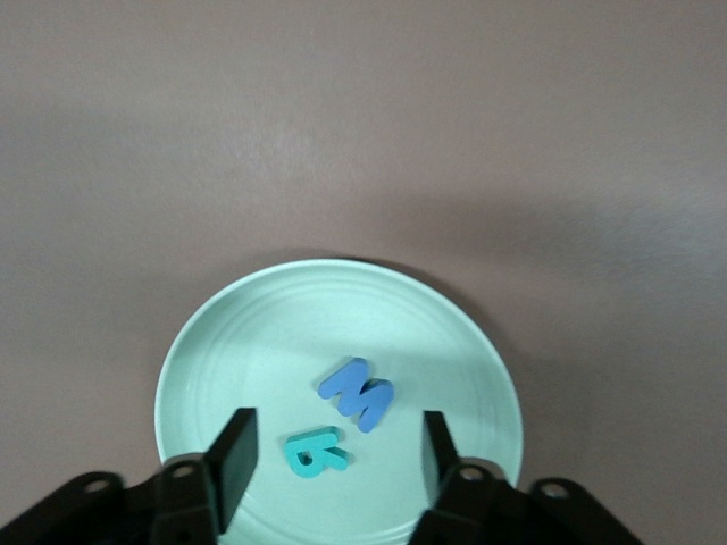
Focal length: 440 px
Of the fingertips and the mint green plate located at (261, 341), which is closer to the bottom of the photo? The fingertips are closer to the bottom edge than the mint green plate located at (261, 341).
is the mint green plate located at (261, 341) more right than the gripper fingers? No.
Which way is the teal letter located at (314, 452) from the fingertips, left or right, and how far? To line the gripper up with the teal letter located at (314, 452), it needs to move 21 mm left.
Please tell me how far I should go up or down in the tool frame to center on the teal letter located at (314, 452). The TCP, moving up or down in the tool frame to center on the teal letter located at (314, 452), needs to go 48 mm down.
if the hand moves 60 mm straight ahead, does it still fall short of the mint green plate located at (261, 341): Yes.
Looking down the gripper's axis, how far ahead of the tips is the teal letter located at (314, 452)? Looking down the gripper's axis, the fingertips are behind the teal letter located at (314, 452) by 88 mm.
